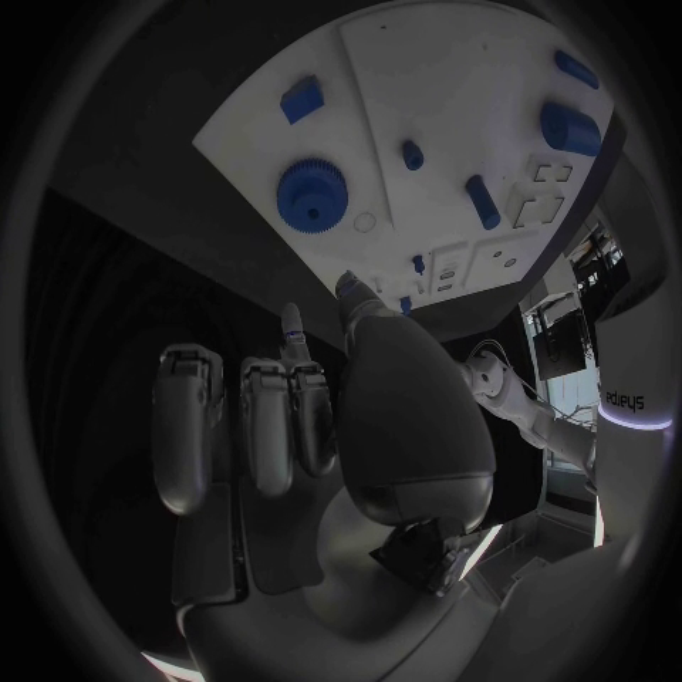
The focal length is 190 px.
Question: Looking at this photo, what's the depth of the gear located at (313, 192)?
Options: 547 mm | 266 mm | 129 mm | 1127 mm
Answer: 129 mm

Question: Estimate how far from the lens point (313, 219) is.
Options: 151 mm | 45 mm | 83 mm | 276 mm
Answer: 151 mm

Question: please estimate depth for point (293, 216)
Options: 149 mm | 45 mm | 82 mm
Answer: 149 mm

Question: Along the viewing direction, how far away is point (459, 161)?
Options: 22 mm | 49 mm | 10 mm | 107 mm
Answer: 107 mm

Question: What's the depth to point (318, 152)?
Options: 117 mm | 53 mm | 11 mm | 24 mm
Answer: 117 mm

Question: Guess how far point (390, 208) is from the lens.
Options: 156 mm | 83 mm
Answer: 156 mm

Question: How far is point (206, 222) from where the picture was taken?
Options: 90 mm | 455 mm | 155 mm | 266 mm
Answer: 155 mm

